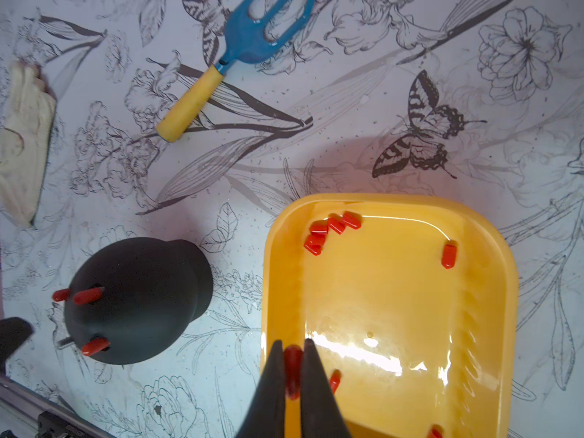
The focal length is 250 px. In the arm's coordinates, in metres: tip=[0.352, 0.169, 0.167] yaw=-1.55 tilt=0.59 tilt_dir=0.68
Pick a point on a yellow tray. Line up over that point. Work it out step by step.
Yellow tray: pixel (377, 288)
Where the gripper would land: (354, 270)
Error right in the image: about 0.021 m
Error up in the image: about -0.014 m
Image right, in the arm's axes = (cos(yaw), sin(yaw)) = (cos(-1.55), sin(-1.55)) = (0.021, -1.000)
Image up, in the arm's axes = (-sin(yaw), cos(yaw)) = (1.000, 0.021)
Move = error right * image right + error up * image up = 0.021 * (0.021, -1.000) + (-0.014) * (1.000, 0.021) = (-0.014, -0.021) m
Target = tip + move = (0.352, 0.169) + (-0.014, -0.021) = (0.338, 0.148) m
Length of the move = sqrt((-0.014)^2 + (-0.021)^2) = 0.025 m
Lined up before moving (within 0.02 m)? 0.025 >= 0.02, so no
